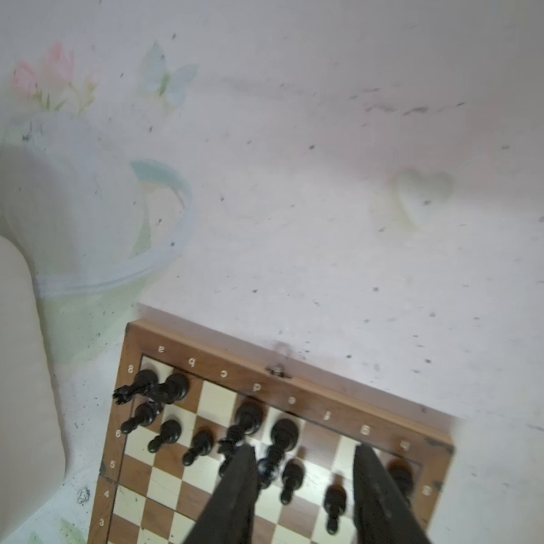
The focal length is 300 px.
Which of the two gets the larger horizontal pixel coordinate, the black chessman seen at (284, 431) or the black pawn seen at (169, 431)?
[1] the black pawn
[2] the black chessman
[2] the black chessman
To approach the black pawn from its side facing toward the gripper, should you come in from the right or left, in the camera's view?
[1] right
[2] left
[1] right
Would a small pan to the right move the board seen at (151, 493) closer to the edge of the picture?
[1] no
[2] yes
[2] yes
